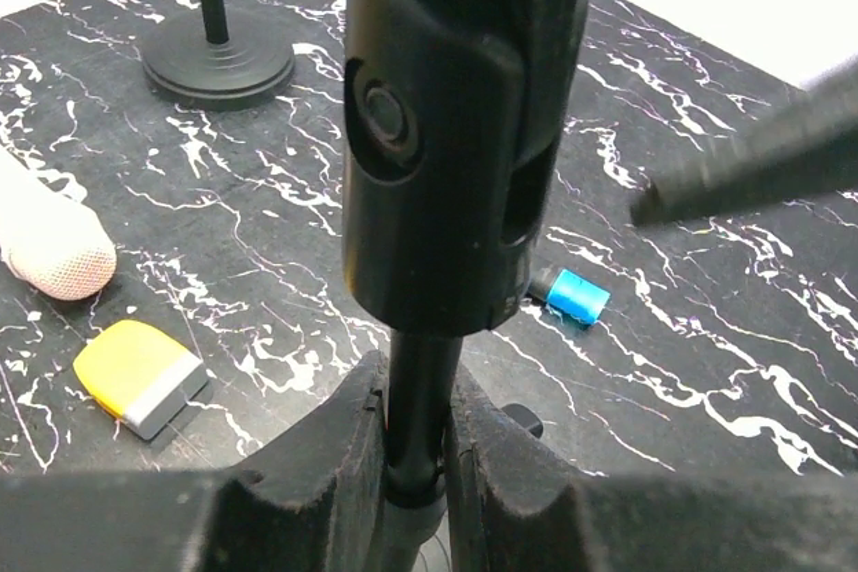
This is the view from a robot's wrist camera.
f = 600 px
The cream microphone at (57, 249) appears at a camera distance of 0.30 m.
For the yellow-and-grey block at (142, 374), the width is 0.05 m.
